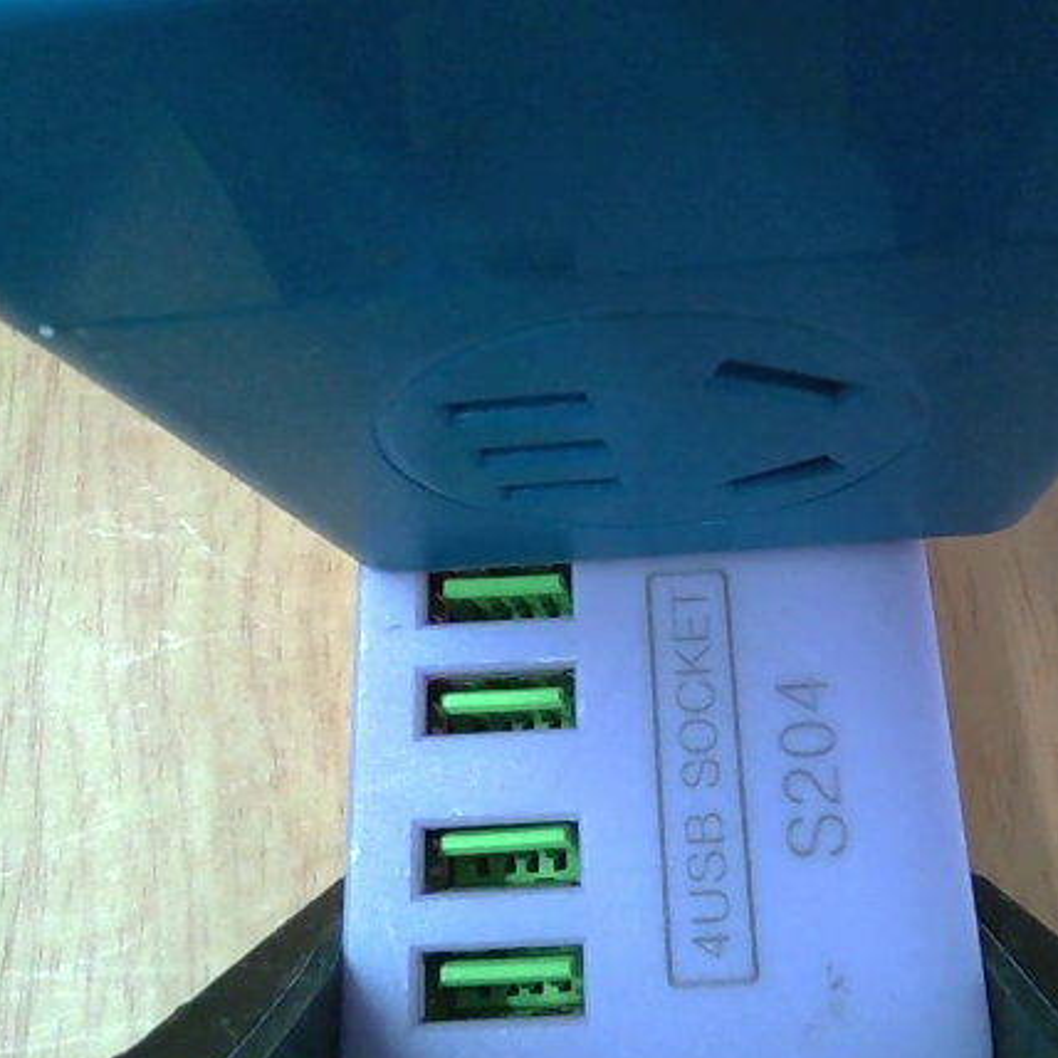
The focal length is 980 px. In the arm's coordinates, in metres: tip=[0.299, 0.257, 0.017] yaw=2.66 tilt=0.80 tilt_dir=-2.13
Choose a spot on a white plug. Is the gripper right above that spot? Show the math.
White plug: pixel (658, 913)
Where the gripper would land: (661, 928)
Offset right in the picture ≈ -0.001 m
Offset up in the picture ≈ 0.000 m
Picture right, in the arm's axes = (cos(yaw), sin(yaw)) = (cos(2.66), sin(2.66)) = (-0.886, 0.463)
Picture up, in the arm's axes = (-sin(yaw), cos(yaw)) = (-0.463, -0.886)
Move = offset right · picture right + offset up · picture up = -0.001 · (-0.886, 0.463) + 0.000 · (-0.463, -0.886) = (0.001, 0.000) m
New position = tip + move = (0.299, 0.257) + (0.001, 0.000) = (0.300, 0.257) m
Distance to move = √(0.001² + 0.000²) = 0.001 m
Lined up (within 0.02 m)? 0.001 < 0.02, so yes
